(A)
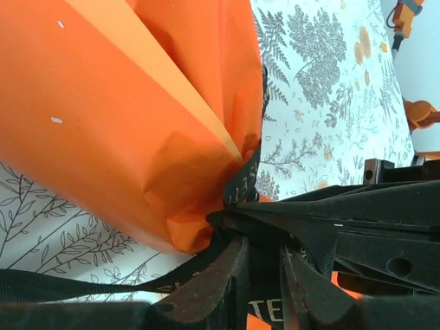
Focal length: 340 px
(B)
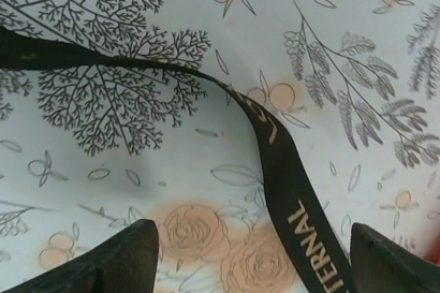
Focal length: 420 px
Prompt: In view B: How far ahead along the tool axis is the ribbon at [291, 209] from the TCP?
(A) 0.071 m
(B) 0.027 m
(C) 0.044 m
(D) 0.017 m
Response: B

